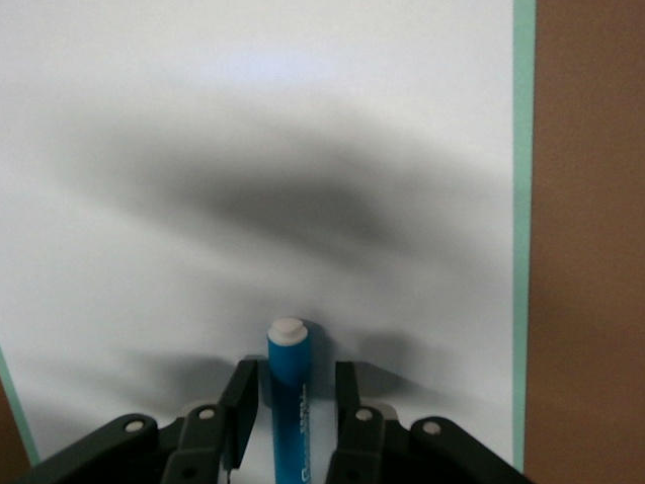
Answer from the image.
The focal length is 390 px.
farther from camera (pixel (0, 338) vs pixel (337, 68))	pixel (0, 338)
pixel (378, 179)/pixel (475, 449) closer to camera	pixel (475, 449)
blue marker pixel	(289, 384)
